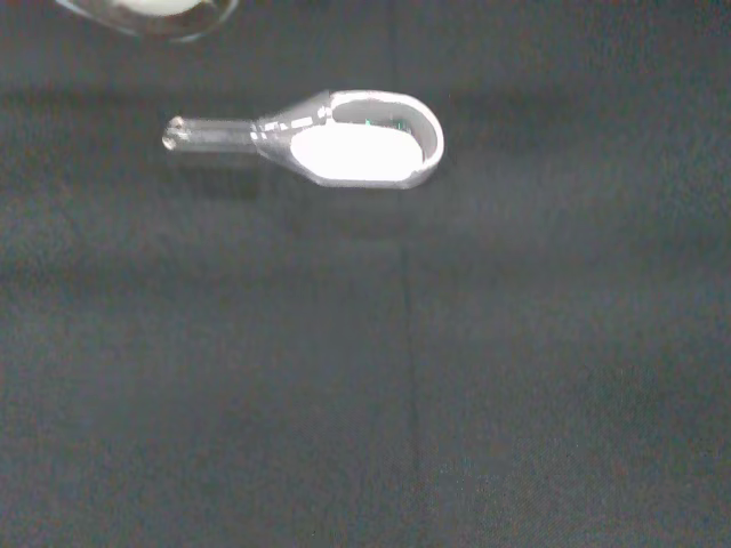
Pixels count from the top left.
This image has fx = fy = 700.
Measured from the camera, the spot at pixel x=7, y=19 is 301 millimetres away.
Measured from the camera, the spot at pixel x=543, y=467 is 232 millimetres away.
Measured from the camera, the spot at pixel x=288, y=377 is 241 millimetres away.
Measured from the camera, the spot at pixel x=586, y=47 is 311 millimetres away.
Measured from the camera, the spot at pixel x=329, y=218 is 268 millimetres away.
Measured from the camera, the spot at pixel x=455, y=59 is 305 millimetres away.
